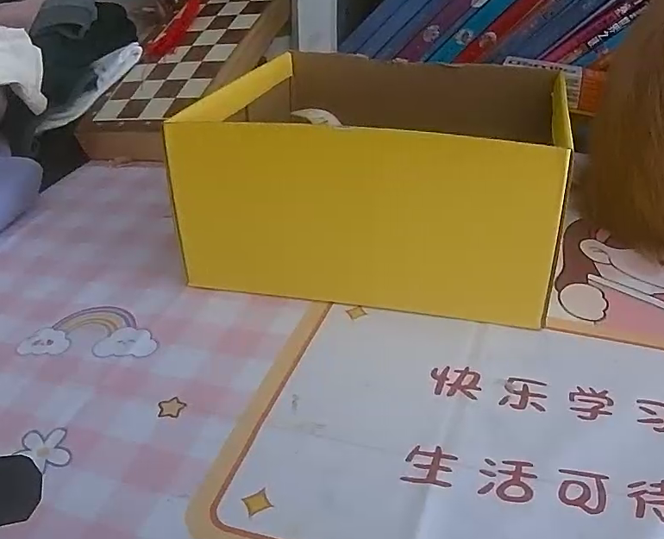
Which is farther out, the surface at column 93, row 521 or the surface at column 47, row 53?
=> The surface at column 47, row 53
Report the depth value at the surface at column 129, row 264. Give it in centimeters.
=> Approx. 47.0 cm
Please report the distance between the lens and the surface at column 381, row 138. Give it in centimeters.
=> Approx. 33.9 cm
